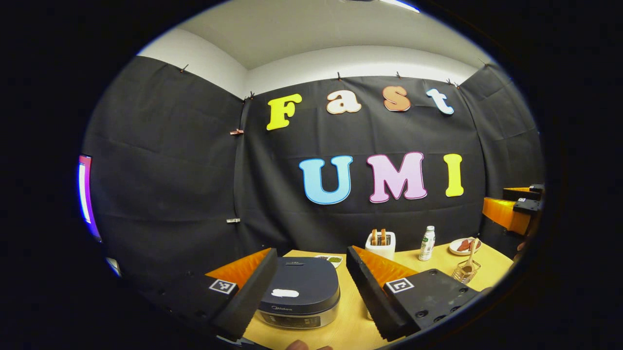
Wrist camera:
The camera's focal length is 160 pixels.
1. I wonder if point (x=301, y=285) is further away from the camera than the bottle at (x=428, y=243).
No
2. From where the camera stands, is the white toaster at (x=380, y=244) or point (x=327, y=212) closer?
The white toaster at (x=380, y=244)
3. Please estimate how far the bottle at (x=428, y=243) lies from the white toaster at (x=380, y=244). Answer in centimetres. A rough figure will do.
Around 25 centimetres
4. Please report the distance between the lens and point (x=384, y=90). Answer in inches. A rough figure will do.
Around 34 inches
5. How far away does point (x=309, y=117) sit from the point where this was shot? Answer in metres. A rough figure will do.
Around 1.01 metres
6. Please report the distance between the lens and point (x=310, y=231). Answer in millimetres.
Around 893 millimetres
